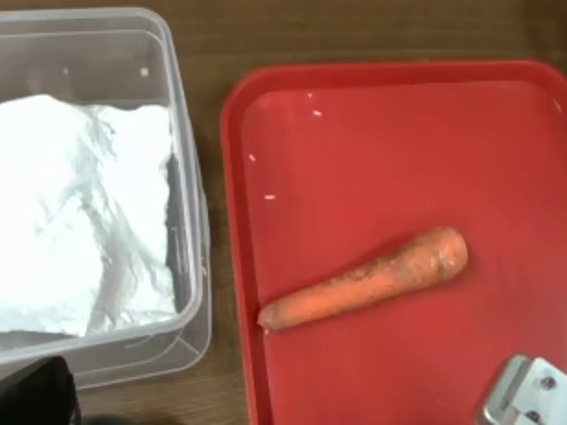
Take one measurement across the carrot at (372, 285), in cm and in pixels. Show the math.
Real size ≈ 13.6 cm
Edge pixels: (277, 329), (465, 243)
Size in pixels = √((465 − 277)² + (329 − 243)²) = 207 px
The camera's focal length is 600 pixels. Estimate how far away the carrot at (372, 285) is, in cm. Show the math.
Distance = focal length × real size ÷ size in pixels = 600 × 13.6 ÷ 207 = 39.4 cm
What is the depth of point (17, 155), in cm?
34.3
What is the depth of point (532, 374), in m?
0.289
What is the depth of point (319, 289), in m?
0.390
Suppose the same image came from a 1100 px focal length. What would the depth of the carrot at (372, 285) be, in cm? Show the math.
Distance = focal length × real size ÷ size in pixels = 1100 × 13.6 ÷ 207 = 72.3 cm
